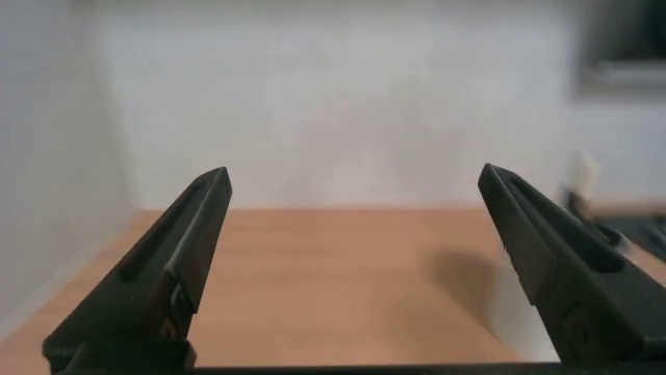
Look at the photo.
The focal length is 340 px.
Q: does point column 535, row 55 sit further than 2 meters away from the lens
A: no
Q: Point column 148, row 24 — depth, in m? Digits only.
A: 0.832
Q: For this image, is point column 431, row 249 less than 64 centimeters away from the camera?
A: no
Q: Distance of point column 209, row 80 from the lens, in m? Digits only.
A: 0.890
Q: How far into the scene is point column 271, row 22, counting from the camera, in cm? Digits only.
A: 84.1
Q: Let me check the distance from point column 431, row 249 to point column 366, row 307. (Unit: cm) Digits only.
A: 25.6
